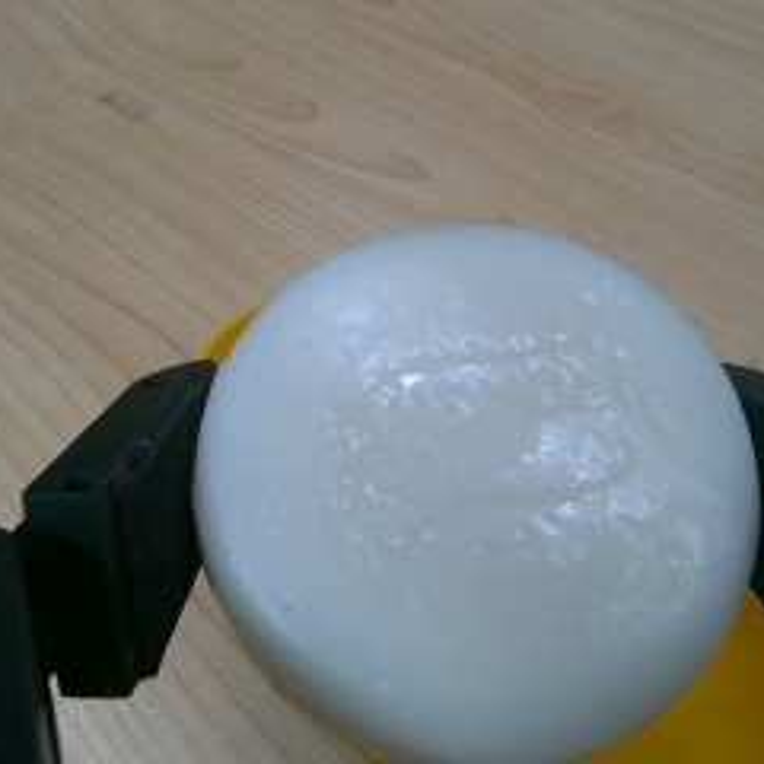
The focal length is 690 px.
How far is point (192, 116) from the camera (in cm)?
24.6
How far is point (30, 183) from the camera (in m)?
0.238
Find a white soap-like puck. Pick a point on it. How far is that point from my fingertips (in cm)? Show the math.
Where the fingertips would meet: at (454, 422), depth ≈ 11.2 cm
White soap-like puck: at (479, 472), depth ≈ 7.3 cm
Ahead = object depth - fingertip depth = 7.3 - 11.2 = -3.9 cm
Right of the fingertips ≈ -0.1 cm
Down from the fingertips ≈ 0.3 cm
Distance = √(ahead² + right² + down²) = √((-3.9)² + (-0.1)² + 0.3²) = 3.9 cm
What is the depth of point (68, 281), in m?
0.217
